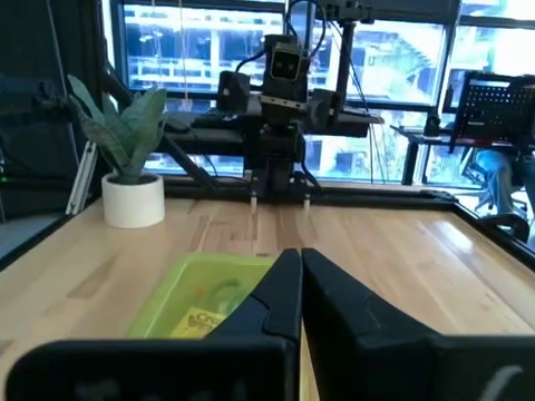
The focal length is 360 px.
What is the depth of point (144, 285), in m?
0.432
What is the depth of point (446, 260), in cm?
54.2
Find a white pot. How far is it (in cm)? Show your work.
Position in the image: (133, 202)
Edge pixels: (103, 200), (164, 200)
Size in pixels = 164 - 103 = 61 px
True size ≈ 9.6 cm
Depth = focal length × true size / size in pixels = 360 × 9.6 / 61 = 56.7 cm
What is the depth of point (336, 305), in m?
0.069
